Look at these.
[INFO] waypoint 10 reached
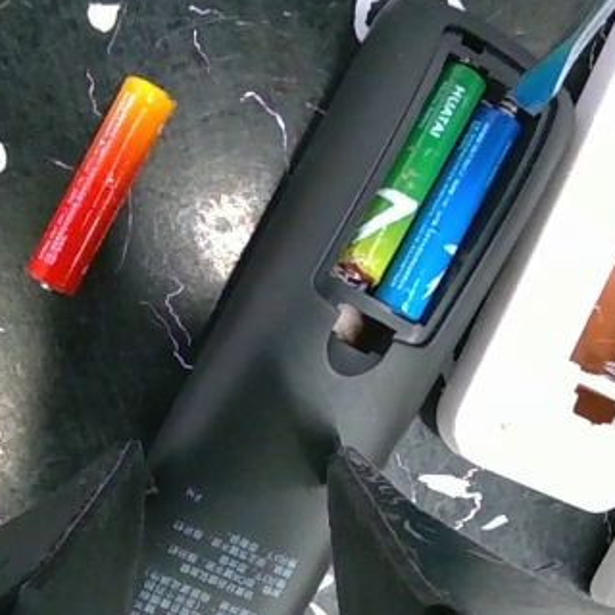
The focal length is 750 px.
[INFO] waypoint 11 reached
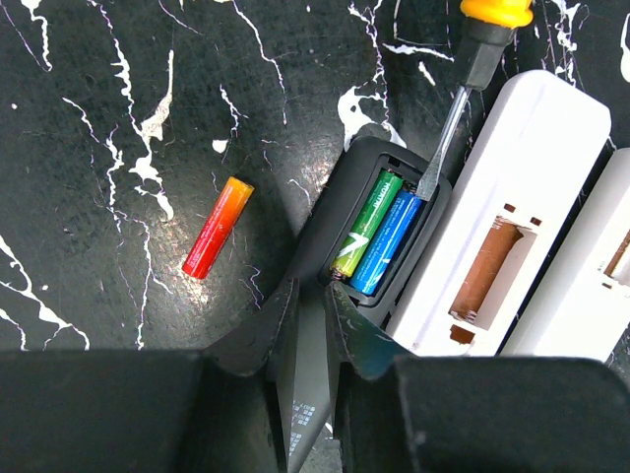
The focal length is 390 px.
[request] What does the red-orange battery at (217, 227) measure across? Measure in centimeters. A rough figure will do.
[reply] I'd put it at 1 centimeter.
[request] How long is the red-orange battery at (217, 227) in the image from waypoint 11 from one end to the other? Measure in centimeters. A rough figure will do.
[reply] Probably 4 centimeters.
